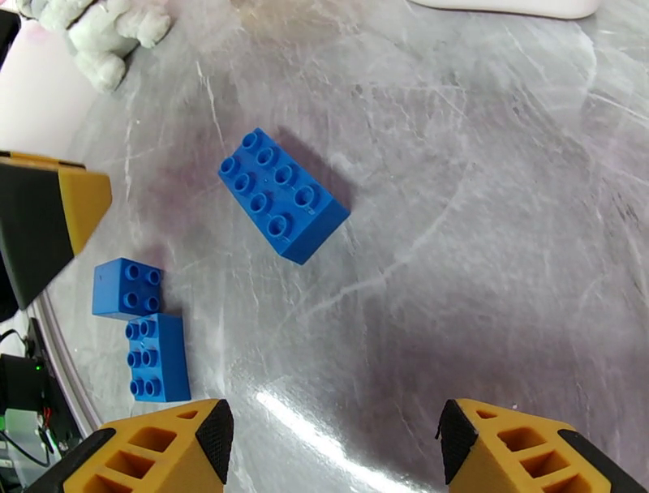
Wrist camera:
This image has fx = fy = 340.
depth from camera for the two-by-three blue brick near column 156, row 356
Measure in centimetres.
Approximately 15.3 centimetres.
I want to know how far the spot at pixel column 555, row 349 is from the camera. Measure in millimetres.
Approximately 102 millimetres.
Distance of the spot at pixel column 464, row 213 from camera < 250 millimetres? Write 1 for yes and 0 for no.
1
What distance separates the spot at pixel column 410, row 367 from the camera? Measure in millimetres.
Approximately 123 millimetres.
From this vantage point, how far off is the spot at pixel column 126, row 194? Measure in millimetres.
Approximately 238 millimetres.
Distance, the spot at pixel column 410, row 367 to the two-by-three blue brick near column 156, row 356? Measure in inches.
Approximately 4.9 inches.
